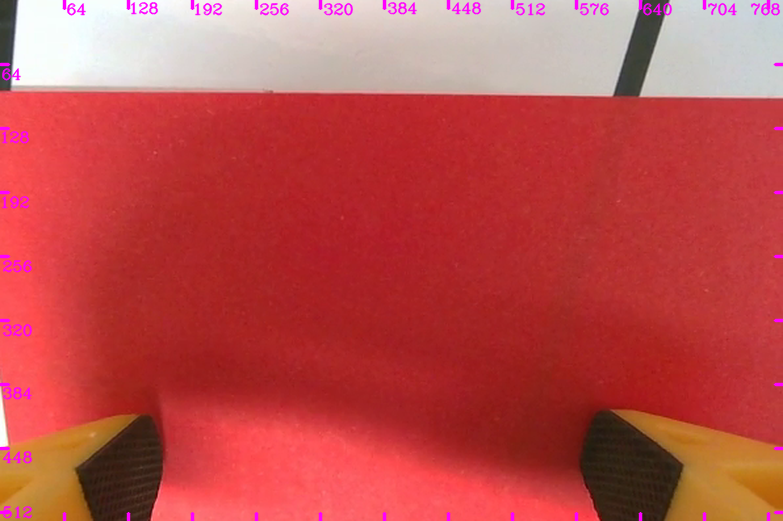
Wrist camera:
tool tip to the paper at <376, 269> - 3.2 centimetres
